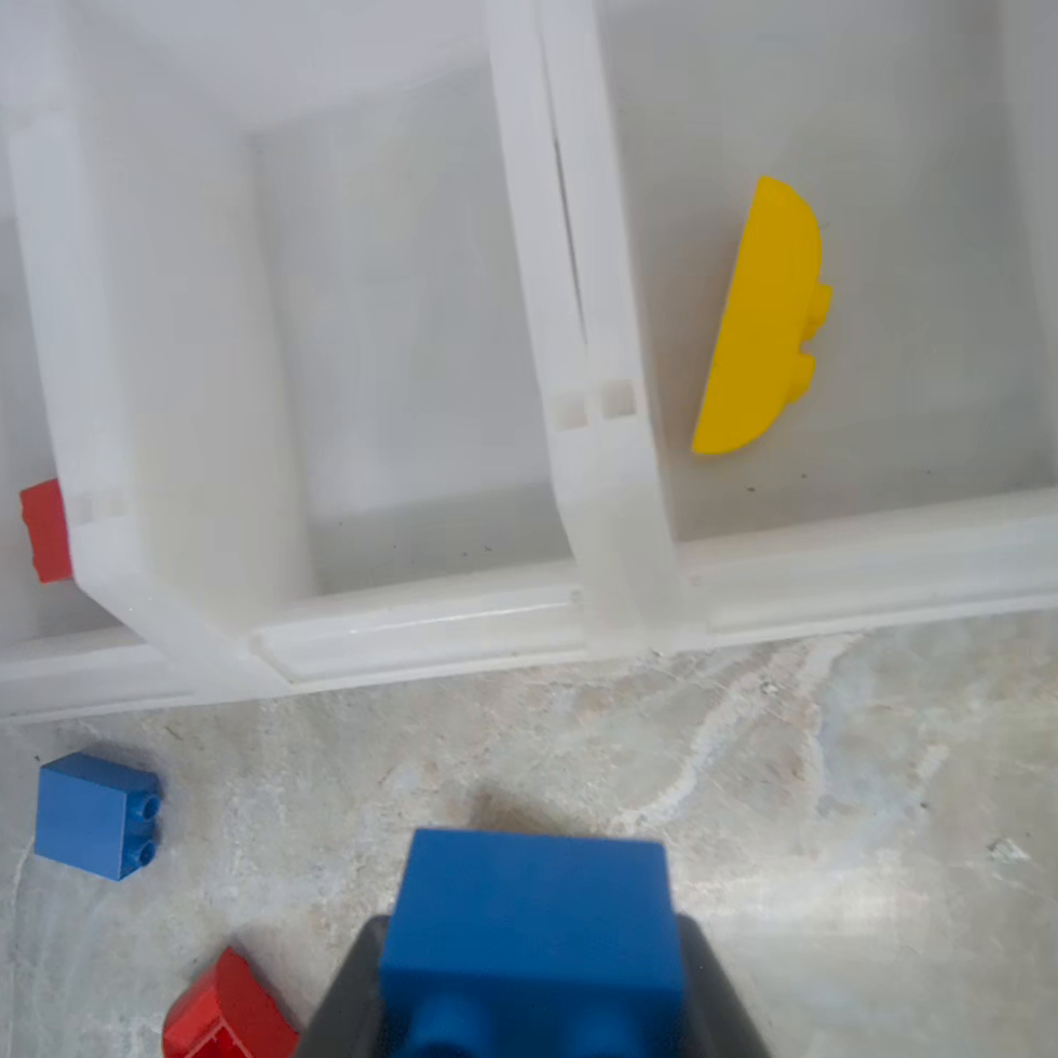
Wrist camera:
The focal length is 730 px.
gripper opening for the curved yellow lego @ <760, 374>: 2.2 centimeters
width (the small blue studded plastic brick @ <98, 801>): 4.4 centimeters
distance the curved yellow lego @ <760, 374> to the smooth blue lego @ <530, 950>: 13.8 centimeters
